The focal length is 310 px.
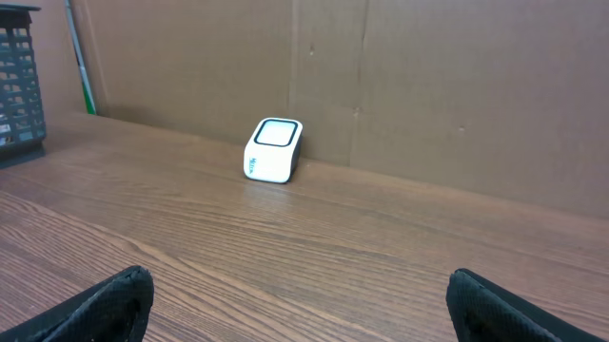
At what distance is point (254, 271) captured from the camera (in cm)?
36.0

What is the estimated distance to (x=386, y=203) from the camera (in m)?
0.518

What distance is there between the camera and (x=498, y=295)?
0.239 feet

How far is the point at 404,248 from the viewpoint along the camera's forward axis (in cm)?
41.1

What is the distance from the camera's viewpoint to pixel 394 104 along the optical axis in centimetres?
57.4

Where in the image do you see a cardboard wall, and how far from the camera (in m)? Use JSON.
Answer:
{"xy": [428, 95], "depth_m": 0.544}

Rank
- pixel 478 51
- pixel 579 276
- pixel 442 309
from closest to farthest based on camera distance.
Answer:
pixel 442 309 → pixel 579 276 → pixel 478 51

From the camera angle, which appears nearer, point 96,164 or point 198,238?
point 198,238

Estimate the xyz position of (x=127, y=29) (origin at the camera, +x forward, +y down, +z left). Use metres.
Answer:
(0.789, -0.361, 0.451)

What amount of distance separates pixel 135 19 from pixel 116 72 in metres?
0.178

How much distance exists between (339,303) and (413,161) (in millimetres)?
362

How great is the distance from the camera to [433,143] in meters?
0.571

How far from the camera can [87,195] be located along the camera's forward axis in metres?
0.499

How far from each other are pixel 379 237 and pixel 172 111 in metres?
0.652

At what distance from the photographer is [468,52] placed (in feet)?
1.629

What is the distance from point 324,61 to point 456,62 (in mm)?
234

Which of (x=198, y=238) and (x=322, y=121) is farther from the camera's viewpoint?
(x=322, y=121)

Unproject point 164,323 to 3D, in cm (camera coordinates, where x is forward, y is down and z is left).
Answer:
(29.2, 14.7, 13.1)
